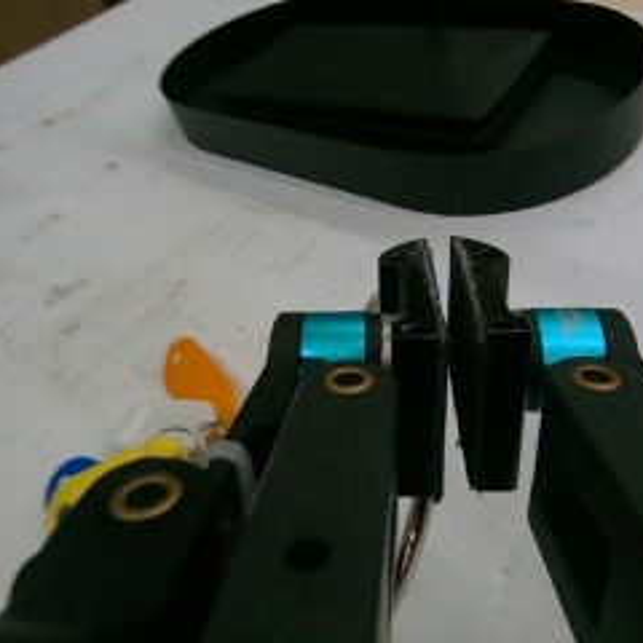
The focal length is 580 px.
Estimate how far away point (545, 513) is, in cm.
8.1
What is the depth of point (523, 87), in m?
0.294
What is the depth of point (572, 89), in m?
0.301
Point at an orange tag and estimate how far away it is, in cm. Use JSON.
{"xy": [196, 373], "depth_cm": 20.6}
